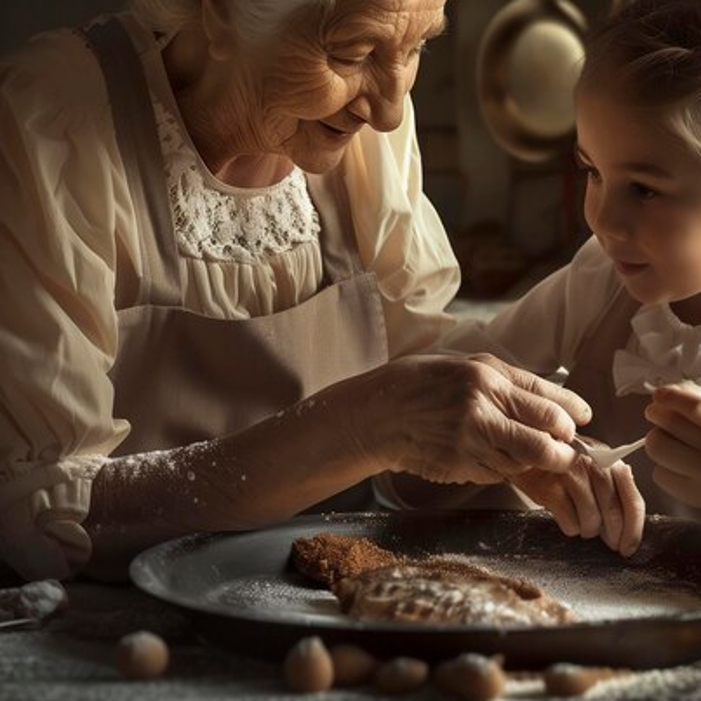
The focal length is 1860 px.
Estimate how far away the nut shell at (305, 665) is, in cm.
120.4
